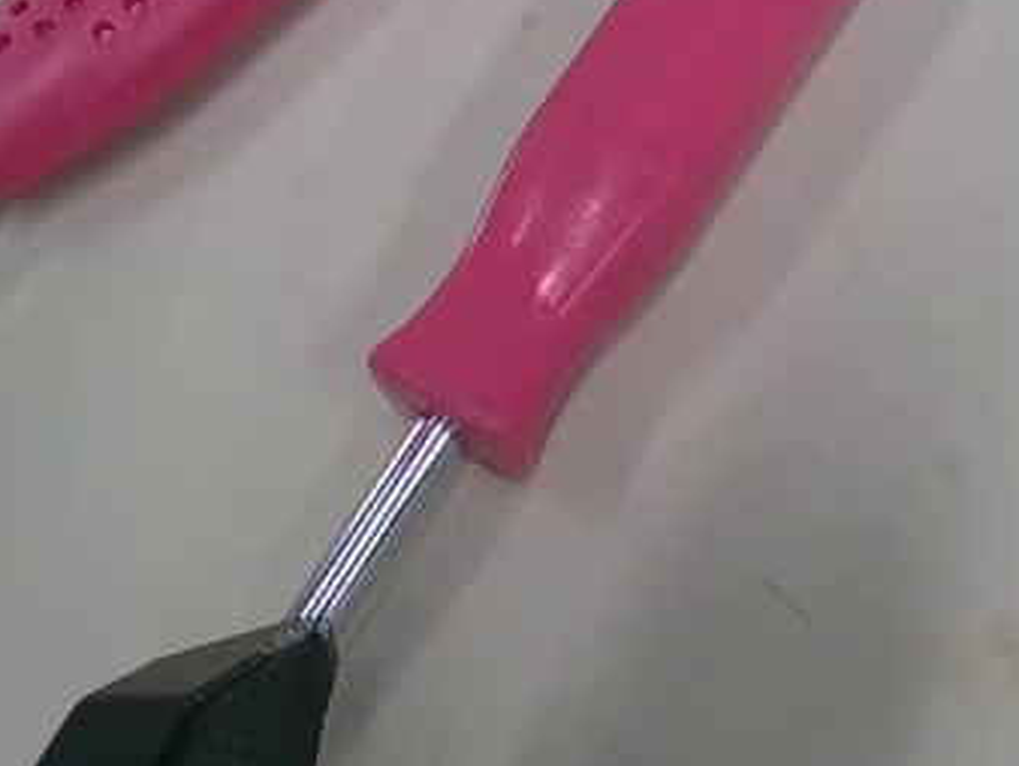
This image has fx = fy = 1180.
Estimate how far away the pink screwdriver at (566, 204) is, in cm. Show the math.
True span ≈ 2.0 cm
Edges: (506, 162), (662, 271)
Span in the image = sqrt((662 - 506)^2 + (271 - 162)^2) = 190 px
Depth = focal length * true span / span in the image = 1180 * 2.0 / 190 = 12.4 cm
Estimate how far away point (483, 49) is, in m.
0.145
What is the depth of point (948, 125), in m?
0.143
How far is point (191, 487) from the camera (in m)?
0.128
